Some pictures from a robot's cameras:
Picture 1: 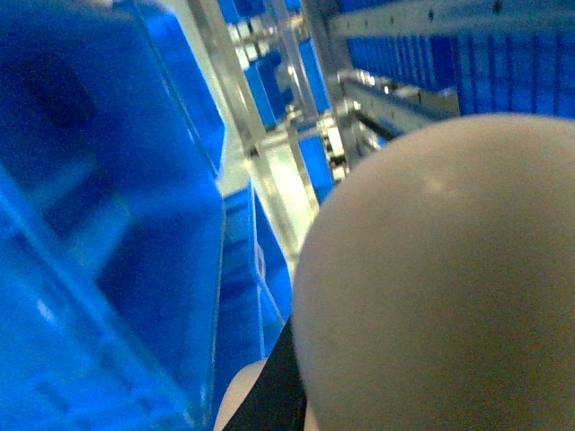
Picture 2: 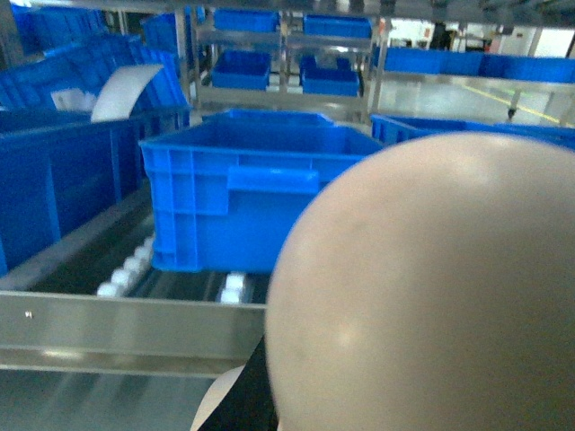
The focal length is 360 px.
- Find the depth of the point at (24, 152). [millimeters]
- 407 mm, roughly.
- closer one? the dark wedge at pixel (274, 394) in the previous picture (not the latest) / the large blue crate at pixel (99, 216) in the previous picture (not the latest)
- It's the dark wedge.
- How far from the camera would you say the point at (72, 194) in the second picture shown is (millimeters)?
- It's about 498 mm away.
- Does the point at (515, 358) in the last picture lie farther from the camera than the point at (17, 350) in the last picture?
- no
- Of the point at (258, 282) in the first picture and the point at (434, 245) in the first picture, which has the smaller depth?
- Should be the point at (434, 245) in the first picture.
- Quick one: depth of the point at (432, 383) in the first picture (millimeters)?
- Roughly 57 mm.
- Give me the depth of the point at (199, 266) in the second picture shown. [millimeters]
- Roughly 464 mm from the viewpoint.
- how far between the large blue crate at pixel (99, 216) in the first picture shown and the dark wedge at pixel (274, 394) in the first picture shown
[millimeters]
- Roughly 534 mm.
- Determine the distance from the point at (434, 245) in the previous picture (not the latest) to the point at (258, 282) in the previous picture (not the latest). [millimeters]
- Estimated: 657 mm.
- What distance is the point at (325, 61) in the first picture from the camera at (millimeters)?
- Somewhere near 871 mm.
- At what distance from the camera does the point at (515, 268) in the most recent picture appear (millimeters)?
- About 57 mm.
